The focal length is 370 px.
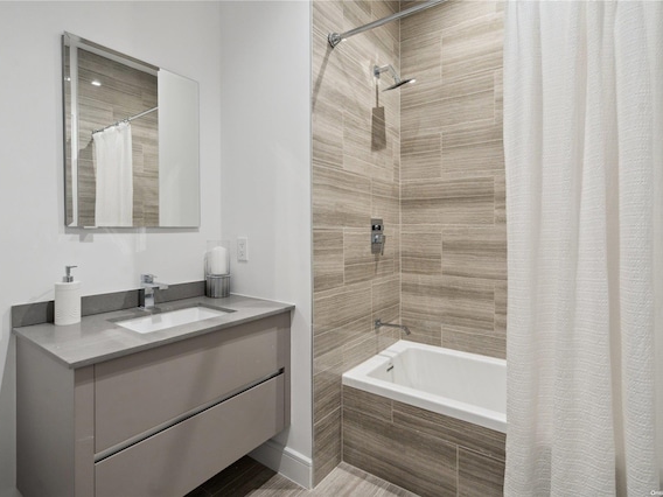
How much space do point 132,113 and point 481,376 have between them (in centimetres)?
230

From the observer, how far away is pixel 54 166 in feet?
4.77

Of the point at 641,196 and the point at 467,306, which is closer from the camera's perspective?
the point at 641,196

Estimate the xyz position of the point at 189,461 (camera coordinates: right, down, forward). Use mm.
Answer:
(-531, 795, 1366)

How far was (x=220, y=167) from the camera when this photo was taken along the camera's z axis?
2.11m

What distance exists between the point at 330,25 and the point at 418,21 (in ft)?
2.87

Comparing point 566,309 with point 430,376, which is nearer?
point 566,309

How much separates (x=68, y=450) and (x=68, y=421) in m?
0.09

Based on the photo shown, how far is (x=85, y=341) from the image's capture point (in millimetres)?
1213

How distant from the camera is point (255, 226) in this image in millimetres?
1950

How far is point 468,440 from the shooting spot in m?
1.56

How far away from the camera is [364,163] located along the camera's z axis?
2.09m

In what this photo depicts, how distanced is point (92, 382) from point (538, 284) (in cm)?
152

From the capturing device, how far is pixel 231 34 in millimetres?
2042

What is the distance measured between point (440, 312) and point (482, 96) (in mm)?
1302

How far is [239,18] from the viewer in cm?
199

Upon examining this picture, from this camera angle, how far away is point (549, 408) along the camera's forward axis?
4.50ft

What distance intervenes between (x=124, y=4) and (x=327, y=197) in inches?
50.6

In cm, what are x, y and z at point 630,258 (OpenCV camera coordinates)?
(91, 3, 117)

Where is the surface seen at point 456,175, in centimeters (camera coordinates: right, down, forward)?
(75, -44, 225)

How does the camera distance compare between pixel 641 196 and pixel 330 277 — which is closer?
pixel 641 196

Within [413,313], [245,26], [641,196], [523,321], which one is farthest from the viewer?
[413,313]

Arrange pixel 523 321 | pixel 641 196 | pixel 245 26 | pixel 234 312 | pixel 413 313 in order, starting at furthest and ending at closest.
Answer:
pixel 413 313
pixel 245 26
pixel 234 312
pixel 523 321
pixel 641 196
